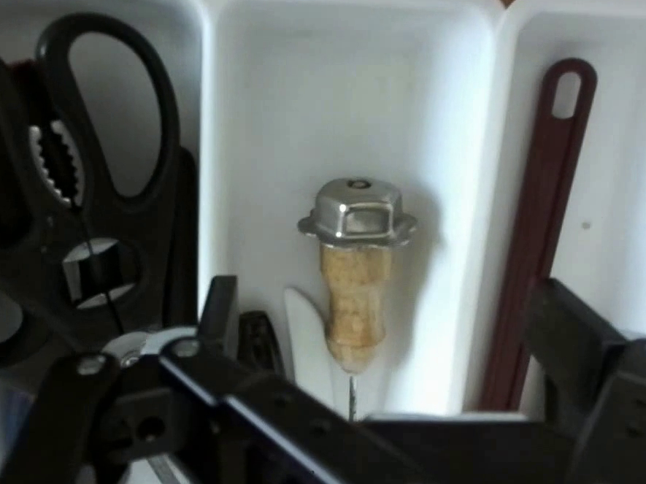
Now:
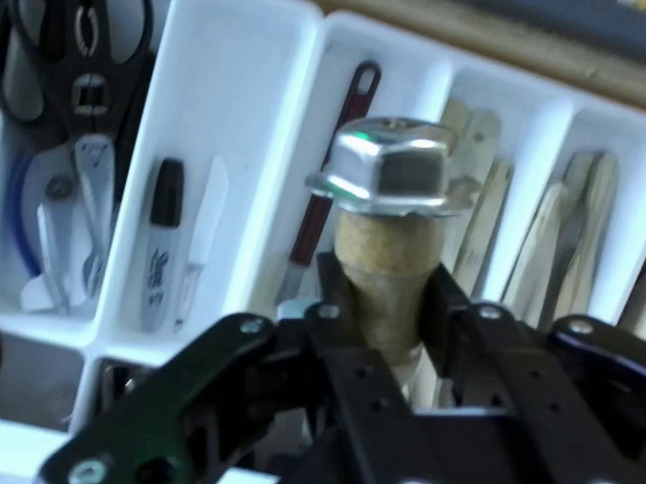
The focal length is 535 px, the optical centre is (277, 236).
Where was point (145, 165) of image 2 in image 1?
hidden
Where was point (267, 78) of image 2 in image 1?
[389, 134]
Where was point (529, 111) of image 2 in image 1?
out of view
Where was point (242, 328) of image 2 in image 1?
on the gripper
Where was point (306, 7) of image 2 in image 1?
out of view
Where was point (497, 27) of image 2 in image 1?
out of view
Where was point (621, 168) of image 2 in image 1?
out of view
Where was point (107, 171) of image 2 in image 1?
hidden
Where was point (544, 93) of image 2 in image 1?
out of view
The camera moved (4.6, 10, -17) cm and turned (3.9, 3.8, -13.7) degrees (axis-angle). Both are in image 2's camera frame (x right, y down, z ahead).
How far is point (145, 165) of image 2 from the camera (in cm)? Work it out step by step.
Same point in image 1: hidden, so can't triangulate
Estimated depth ~ 37.4 cm
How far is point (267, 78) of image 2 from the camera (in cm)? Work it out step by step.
Same point in image 1: (389, 134)
Lens distortion: small
Corrected for the turn = (389, 134) rotated by (-3.9, -3.8, 13.7) degrees = (368, 197)
Parallax in y = 197 - 78 = 119 px
Pixels from centre = 197 - 236 = -39 px
Depth = (focal length * move down - pixels from centre * move ahead) / parallax = (535 * 10 - (-39) * (-17)) / 119 = (5350 - 663) / 119 = 4687 / 119 = 39.4 cm
